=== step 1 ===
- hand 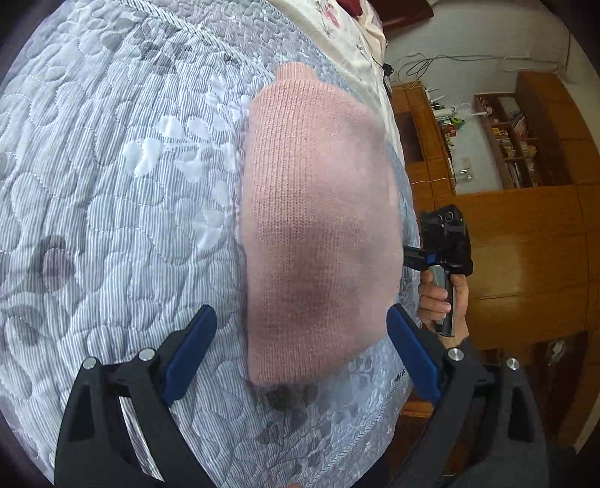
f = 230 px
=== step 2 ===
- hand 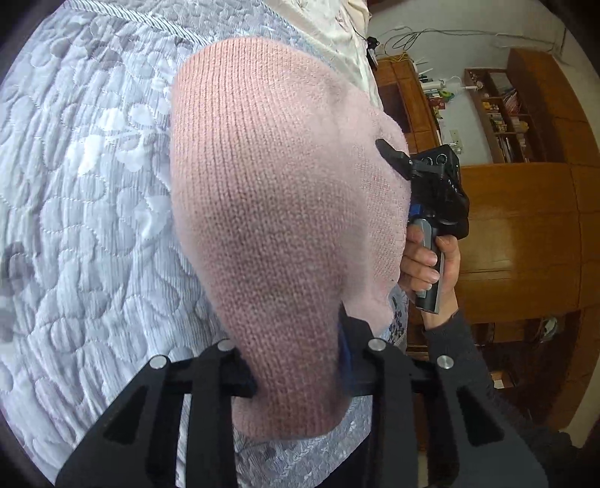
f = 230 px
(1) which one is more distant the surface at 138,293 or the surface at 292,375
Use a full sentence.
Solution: Between the surface at 138,293 and the surface at 292,375, the one lying at greater depth is the surface at 138,293.
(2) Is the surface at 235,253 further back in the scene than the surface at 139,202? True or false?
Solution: false
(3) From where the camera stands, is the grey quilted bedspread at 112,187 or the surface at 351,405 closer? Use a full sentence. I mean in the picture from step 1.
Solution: When the grey quilted bedspread at 112,187 and the surface at 351,405 are compared by distance to the camera, the closer is the grey quilted bedspread at 112,187.
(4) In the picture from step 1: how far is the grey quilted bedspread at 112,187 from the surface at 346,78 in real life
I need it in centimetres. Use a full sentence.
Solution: From the surface at 346,78 to the grey quilted bedspread at 112,187 it is 42.4 centimeters.
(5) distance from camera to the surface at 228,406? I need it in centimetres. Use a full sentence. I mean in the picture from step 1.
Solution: From where the picture was taken, the surface at 228,406 is about 12.2 centimeters away.
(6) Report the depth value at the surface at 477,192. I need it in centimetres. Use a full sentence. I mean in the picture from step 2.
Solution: The distance between the lens and the surface at 477,192 is 122.5 centimeters.
